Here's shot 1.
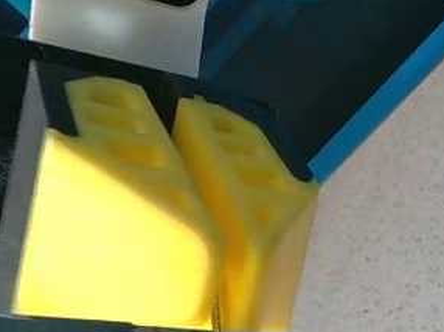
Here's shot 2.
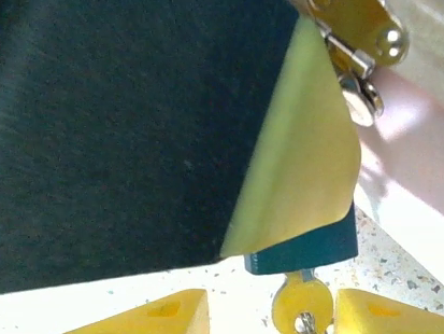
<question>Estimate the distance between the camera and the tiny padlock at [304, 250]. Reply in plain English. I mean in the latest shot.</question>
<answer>From the look of it, the tiny padlock at [304, 250] is 83 mm from the camera.</answer>
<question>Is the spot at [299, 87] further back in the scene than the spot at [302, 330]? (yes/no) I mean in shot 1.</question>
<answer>Yes.</answer>
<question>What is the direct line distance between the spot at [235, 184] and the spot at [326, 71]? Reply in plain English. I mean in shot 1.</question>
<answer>distance from the spot at [235, 184] to the spot at [326, 71] is roughly 685 mm</answer>
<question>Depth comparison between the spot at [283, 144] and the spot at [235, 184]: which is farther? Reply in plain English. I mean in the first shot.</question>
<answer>As for the spot at [283, 144] and the spot at [235, 184], the farther away is the spot at [283, 144].</answer>
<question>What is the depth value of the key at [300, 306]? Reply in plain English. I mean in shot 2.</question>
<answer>Measured from the camera, the key at [300, 306] is 98 mm away.</answer>
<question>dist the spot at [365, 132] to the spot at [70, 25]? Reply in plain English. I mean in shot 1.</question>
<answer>The real-world distance between the spot at [365, 132] and the spot at [70, 25] is approximately 625 mm.</answer>
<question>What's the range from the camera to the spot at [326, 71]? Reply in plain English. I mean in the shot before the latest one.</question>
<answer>Along the camera's viewing axis, the spot at [326, 71] is 776 mm out.</answer>
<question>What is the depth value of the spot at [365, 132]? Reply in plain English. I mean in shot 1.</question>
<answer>The camera sees the spot at [365, 132] at a depth of 748 mm.</answer>
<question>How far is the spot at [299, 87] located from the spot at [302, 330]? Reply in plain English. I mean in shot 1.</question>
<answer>The real-world distance between the spot at [299, 87] and the spot at [302, 330] is approximately 321 mm.</answer>
